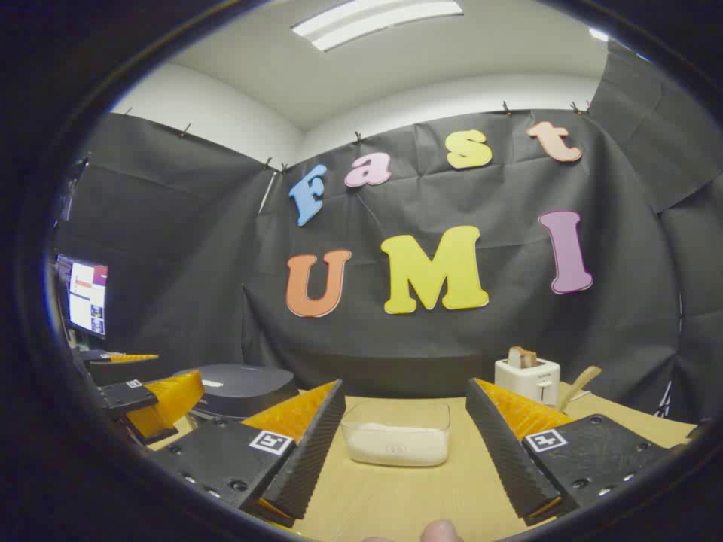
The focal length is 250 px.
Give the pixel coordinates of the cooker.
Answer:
[242,389]

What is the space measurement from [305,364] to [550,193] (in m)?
1.216

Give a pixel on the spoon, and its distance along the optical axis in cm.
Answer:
(583, 382), 24.5 cm

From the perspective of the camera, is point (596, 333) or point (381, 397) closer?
point (596, 333)

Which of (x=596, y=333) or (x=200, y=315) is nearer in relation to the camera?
(x=596, y=333)

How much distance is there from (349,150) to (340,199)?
1.250 feet

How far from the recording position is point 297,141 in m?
2.191

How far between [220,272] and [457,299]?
106.3 cm

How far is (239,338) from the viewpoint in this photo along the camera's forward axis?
1.086 meters

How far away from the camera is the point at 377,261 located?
0.918m

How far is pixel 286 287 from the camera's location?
109.2 centimetres

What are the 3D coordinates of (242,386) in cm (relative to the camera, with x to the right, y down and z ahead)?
(-20.4, 20.2, 32.8)

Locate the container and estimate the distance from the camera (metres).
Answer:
[397, 434], 0.339 metres

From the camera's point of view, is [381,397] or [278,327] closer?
[381,397]

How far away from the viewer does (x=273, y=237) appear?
1213 mm

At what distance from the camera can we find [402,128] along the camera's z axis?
108.6cm

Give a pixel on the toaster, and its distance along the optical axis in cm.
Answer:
(529, 377), 40.3 cm

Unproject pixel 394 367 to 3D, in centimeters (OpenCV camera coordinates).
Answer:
(10.6, 37.3, 78.4)

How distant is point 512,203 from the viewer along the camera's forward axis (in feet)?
2.395

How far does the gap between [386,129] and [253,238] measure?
0.986 m

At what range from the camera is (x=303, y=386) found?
948mm

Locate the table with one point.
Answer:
(404, 497)
